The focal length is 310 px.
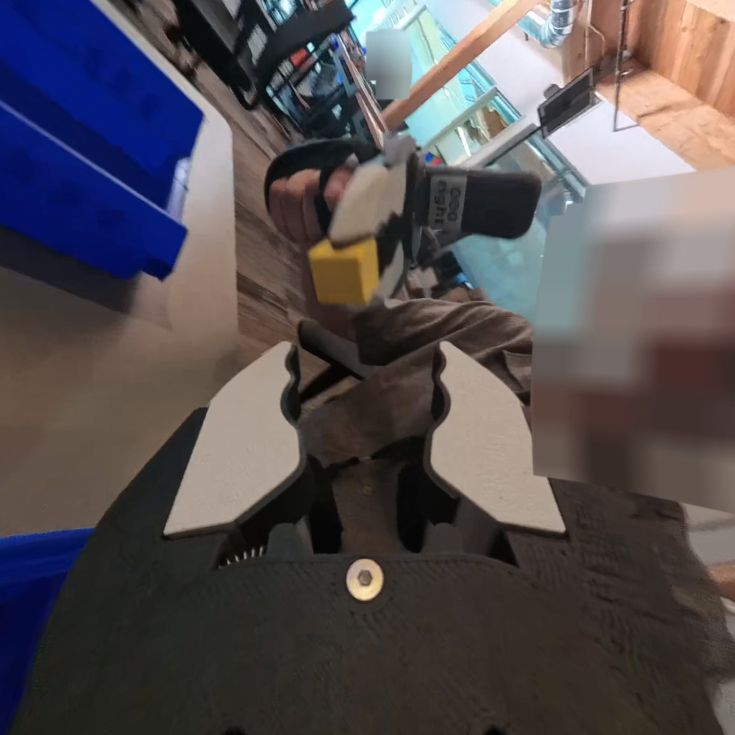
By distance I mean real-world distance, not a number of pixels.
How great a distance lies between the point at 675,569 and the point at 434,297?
386.1 centimetres

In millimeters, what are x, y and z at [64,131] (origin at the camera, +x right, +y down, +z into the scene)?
(-305, -238, 311)

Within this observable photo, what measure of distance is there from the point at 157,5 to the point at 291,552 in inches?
134.92

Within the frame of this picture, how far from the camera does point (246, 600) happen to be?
0.154ft

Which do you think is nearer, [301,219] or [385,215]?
[385,215]

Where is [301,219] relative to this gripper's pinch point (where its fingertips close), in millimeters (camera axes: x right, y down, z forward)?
(-47, -98, 81)

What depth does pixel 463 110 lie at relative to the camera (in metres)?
4.46

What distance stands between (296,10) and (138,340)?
600.2 centimetres

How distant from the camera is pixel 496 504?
64mm

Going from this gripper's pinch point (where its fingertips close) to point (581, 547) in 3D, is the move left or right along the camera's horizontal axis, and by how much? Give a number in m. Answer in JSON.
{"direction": "right", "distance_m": 0.040}

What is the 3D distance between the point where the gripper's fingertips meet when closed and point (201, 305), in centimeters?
30.0

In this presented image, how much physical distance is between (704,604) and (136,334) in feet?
1.78

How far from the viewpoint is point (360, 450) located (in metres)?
0.41

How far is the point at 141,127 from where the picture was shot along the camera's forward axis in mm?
345

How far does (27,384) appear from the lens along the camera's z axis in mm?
210

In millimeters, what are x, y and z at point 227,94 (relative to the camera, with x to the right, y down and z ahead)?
(-1102, -2148, 2428)

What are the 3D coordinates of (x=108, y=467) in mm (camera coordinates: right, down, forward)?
(-190, 73, 226)

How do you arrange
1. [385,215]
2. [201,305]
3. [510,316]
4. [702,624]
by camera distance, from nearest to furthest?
[385,215], [702,624], [201,305], [510,316]

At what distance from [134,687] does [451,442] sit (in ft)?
0.22

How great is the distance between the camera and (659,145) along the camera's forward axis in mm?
2994

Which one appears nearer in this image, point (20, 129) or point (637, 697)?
point (637, 697)

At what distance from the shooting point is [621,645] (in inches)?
1.79

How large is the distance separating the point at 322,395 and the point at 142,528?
1.58 m

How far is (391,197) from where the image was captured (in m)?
0.17

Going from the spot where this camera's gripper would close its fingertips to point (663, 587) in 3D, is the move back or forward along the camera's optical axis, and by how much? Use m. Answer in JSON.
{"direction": "back", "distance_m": 0.092}

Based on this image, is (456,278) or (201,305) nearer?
(201,305)

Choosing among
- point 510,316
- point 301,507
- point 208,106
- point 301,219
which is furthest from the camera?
point 208,106
